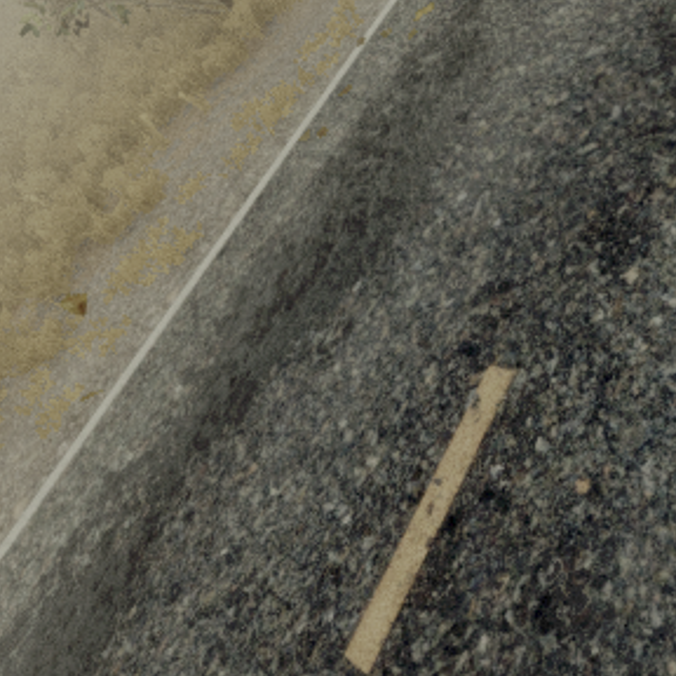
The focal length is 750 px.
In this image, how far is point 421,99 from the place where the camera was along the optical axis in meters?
5.90

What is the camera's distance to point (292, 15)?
9.28 metres

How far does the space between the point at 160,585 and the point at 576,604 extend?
2.66 metres

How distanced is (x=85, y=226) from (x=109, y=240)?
1.81ft

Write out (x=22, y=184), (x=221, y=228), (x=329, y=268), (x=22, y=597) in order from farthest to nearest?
(x=22, y=184)
(x=221, y=228)
(x=22, y=597)
(x=329, y=268)

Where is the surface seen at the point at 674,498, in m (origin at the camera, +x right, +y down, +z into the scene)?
(1.40, 0.66, 3.08)

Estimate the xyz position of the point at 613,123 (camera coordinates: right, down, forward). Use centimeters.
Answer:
(170, -132, 428)

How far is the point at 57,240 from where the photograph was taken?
9.10 meters

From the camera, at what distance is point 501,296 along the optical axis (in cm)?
423

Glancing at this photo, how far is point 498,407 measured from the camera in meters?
3.88

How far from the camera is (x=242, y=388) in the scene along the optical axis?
17.9 feet

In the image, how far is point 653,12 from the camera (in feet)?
14.8

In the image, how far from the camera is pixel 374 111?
249 inches

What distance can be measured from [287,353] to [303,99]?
140 inches

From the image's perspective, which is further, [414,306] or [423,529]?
[414,306]

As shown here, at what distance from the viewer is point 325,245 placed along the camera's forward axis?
18.7 feet

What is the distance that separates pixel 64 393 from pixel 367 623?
4.65 m

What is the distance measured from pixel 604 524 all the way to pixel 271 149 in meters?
5.46

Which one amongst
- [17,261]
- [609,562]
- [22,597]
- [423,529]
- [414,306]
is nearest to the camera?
[609,562]

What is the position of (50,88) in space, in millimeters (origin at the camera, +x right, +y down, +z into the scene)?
(-5075, -4599, 14127)

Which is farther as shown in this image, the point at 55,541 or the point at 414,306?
the point at 55,541

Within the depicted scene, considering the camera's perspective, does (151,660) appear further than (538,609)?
Yes

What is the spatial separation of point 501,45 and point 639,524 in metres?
3.89
